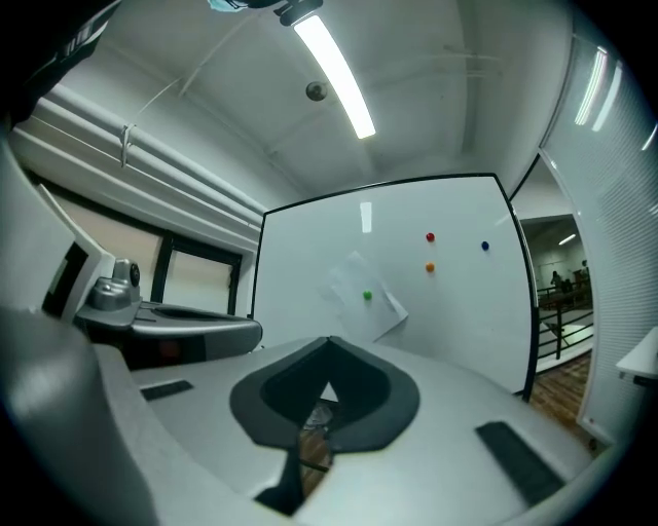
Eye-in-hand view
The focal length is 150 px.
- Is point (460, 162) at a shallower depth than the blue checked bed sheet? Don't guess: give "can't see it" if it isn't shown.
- can't see it
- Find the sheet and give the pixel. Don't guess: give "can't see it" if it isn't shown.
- (354, 284)
